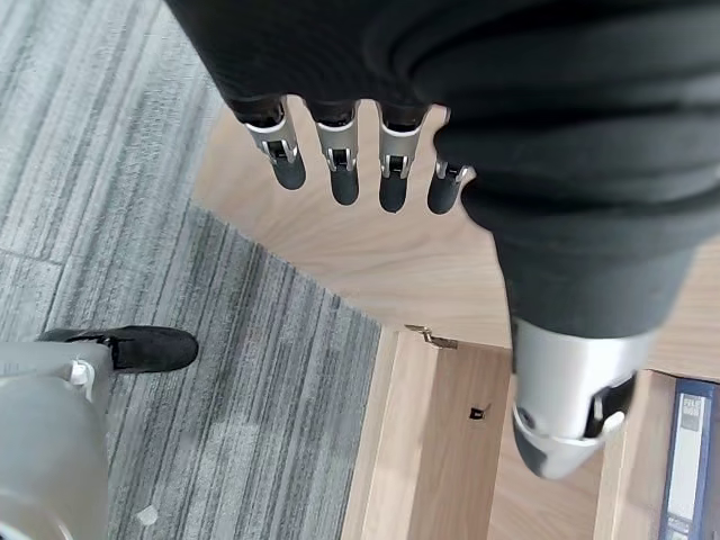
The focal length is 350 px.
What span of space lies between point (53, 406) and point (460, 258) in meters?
0.339

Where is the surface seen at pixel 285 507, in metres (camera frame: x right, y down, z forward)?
(-0.144, 0.381, 0.619)

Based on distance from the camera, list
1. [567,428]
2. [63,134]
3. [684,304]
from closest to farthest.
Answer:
[567,428], [684,304], [63,134]

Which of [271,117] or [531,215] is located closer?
[531,215]

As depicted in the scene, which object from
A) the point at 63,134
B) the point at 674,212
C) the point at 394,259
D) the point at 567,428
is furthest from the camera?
the point at 63,134

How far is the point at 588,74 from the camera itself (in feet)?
0.143

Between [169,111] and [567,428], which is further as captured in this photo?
[169,111]

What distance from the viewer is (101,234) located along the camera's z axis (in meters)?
0.495

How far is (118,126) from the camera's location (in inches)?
19.93

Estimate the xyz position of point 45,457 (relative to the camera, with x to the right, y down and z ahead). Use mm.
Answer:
(-205, 106, 223)

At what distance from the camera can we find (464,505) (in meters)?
0.723

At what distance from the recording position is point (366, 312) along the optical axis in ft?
2.042

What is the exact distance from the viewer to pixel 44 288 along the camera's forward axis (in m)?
0.465

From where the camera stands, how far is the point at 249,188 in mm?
377

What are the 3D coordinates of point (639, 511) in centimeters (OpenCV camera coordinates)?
(27.2, 22.1, 35.0)

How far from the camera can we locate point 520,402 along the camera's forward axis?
0.290 ft

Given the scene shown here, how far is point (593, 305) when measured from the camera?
2.39 inches

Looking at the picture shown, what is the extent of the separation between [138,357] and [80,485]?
0.283 meters

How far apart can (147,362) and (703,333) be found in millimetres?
603

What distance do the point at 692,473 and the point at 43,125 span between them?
0.890 metres

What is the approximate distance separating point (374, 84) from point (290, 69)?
18 mm

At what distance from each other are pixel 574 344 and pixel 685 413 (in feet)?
1.528
